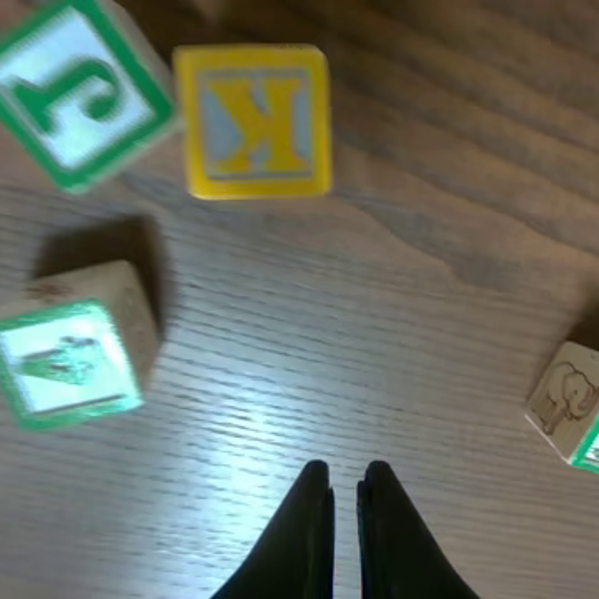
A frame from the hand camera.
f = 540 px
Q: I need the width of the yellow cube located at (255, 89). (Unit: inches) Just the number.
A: 1.2
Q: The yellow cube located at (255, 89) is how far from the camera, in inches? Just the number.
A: 4.4
